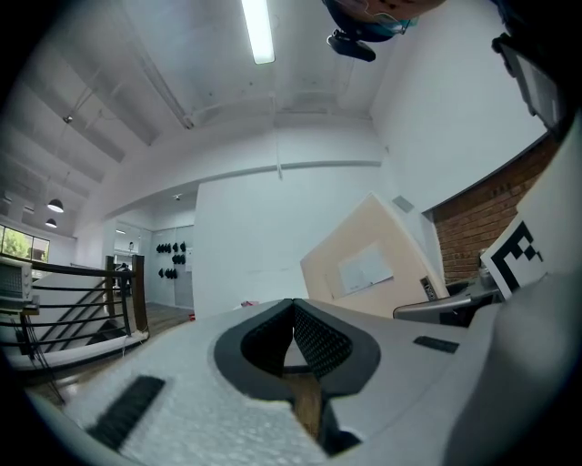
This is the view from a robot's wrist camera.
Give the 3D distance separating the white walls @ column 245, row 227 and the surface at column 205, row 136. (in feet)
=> 5.7 feet
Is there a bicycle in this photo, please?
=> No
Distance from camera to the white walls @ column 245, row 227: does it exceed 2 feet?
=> yes
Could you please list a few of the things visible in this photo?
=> Gripper, railing, ceiling light, walls, brickwork
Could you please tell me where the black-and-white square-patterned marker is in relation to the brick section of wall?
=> The patterned marker is in front of the brick section, towards the right side of the photo.
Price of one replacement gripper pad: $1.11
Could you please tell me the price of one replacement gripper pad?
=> One replacement gripper pad costs $1.11.
